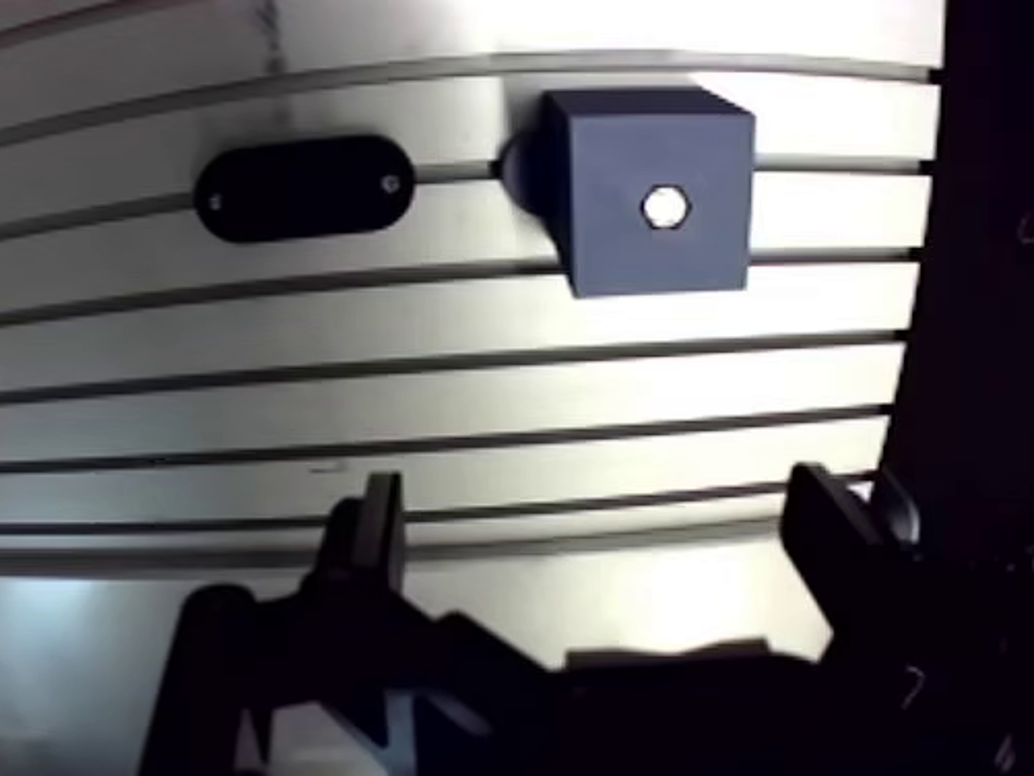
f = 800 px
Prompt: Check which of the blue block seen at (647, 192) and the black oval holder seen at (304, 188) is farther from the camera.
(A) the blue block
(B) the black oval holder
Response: B

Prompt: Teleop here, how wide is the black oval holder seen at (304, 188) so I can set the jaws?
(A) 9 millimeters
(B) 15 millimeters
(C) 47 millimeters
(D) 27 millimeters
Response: C

